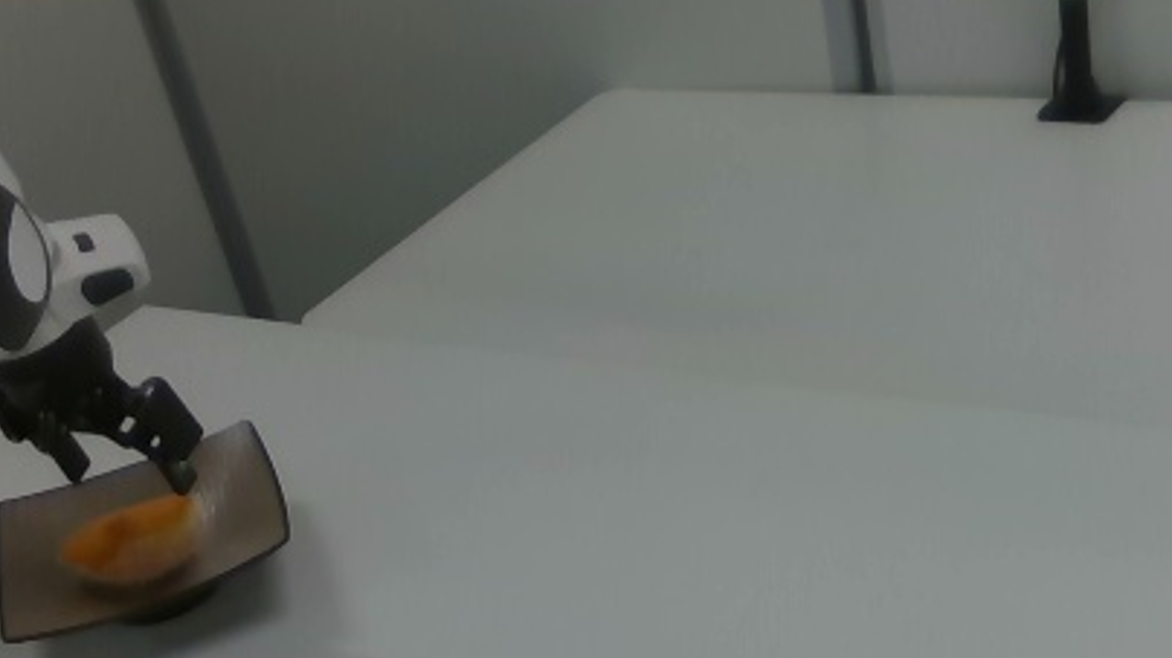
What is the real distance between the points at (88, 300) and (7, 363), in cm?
7.2
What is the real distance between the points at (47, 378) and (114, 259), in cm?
9.4
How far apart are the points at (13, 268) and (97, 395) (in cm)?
19.7
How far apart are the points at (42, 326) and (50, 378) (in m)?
0.047
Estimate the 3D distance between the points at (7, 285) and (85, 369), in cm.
17.3
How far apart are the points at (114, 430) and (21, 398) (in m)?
0.067
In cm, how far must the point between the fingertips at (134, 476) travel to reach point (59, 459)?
5.4
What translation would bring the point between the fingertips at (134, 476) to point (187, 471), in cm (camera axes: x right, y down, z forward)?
4.8, -0.4, -3.3
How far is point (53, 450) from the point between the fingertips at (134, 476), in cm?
5.9
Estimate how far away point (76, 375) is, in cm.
118.0
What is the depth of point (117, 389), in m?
1.217
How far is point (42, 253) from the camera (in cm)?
107.0
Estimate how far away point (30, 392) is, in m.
1.177
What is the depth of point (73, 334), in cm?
117.0
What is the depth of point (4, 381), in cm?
117.5
